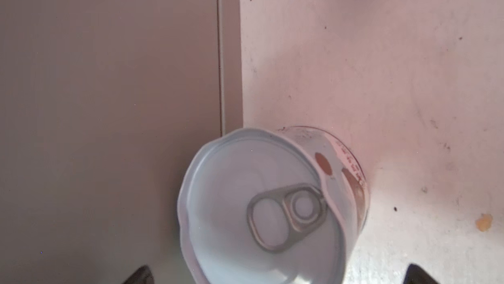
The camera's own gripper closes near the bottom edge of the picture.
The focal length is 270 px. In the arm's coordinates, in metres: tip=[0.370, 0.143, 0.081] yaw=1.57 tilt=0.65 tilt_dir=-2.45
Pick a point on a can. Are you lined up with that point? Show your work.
Can: pixel (274, 198)
Spot straight below the gripper: (281, 269)
Offset right in the picture ≈ -0.002 m
Offset up in the picture ≈ 0.025 m
Picture right, in the arm's axes = (cos(yaw), sin(yaw)) = (cos(1.57), sin(1.57)) = (0.001, 1.000)
Picture up, in the arm's axes = (-sin(yaw), cos(yaw)) = (-1.000, 0.001)
Move = offset right × picture right + offset up × picture up = -0.002 × (0.001, 1.000) + 0.025 × (-1.000, 0.001) = (-0.025, -0.002) m
New position = tip + move = (0.370, 0.143) + (-0.025, -0.002) = (0.345, 0.141) m
Length of the move = √((-0.025)² + (-0.002)²) = 0.025 m
Lined up (within 0.02 m)? 0.025 ≥ 0.02, so no
